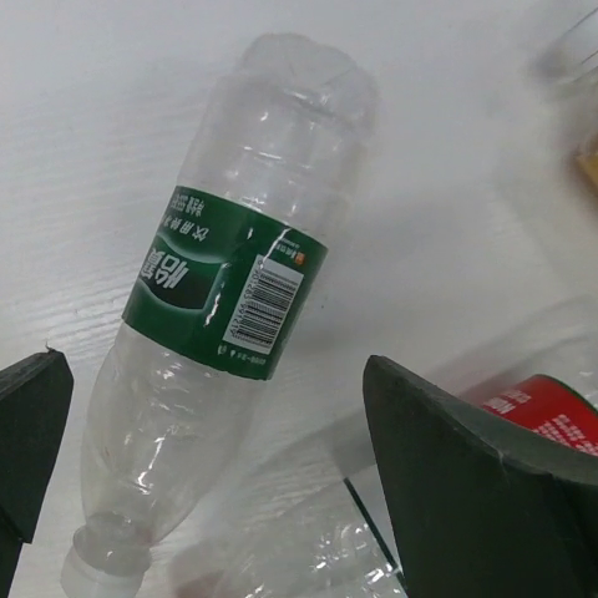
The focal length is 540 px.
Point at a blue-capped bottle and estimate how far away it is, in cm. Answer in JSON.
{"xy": [265, 186], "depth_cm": 18.1}
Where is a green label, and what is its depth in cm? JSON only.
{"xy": [229, 268], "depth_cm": 18.1}
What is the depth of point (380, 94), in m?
0.24
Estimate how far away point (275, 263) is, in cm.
18.3
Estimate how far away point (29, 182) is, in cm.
24.3
